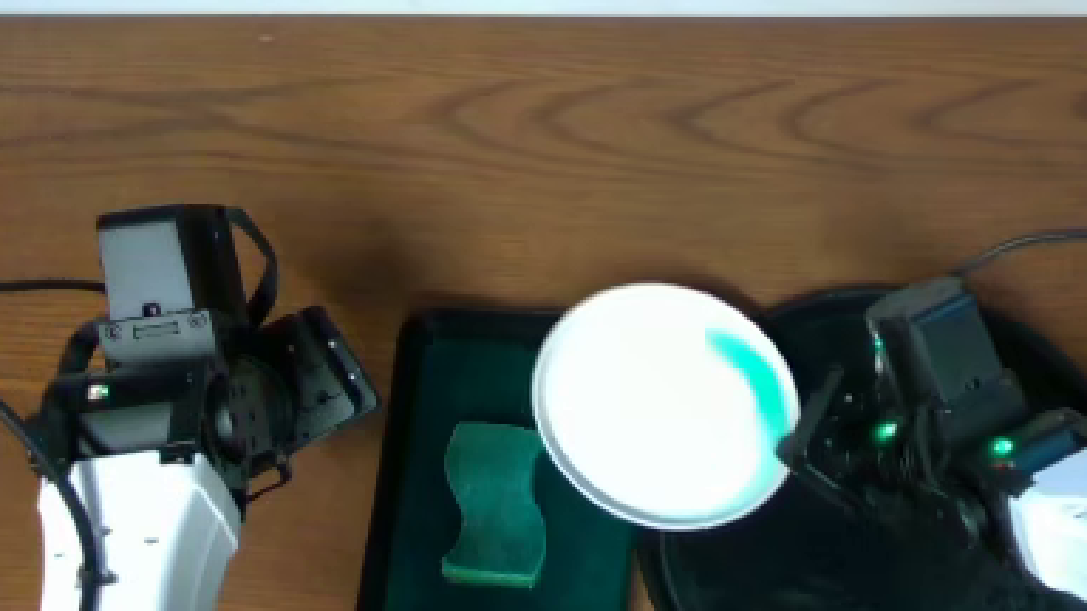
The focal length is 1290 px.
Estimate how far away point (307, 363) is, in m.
0.709
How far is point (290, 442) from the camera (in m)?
0.713
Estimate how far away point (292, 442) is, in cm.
71.3
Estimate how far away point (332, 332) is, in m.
0.734
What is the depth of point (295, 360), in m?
0.708
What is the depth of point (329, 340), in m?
0.735
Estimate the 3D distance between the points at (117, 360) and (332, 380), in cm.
14.3
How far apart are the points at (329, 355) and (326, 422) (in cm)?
4.2
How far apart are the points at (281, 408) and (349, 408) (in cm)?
5.3
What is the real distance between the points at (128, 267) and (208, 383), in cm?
8.4
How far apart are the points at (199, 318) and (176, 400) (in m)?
0.068
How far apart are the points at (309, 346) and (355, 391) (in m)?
0.039
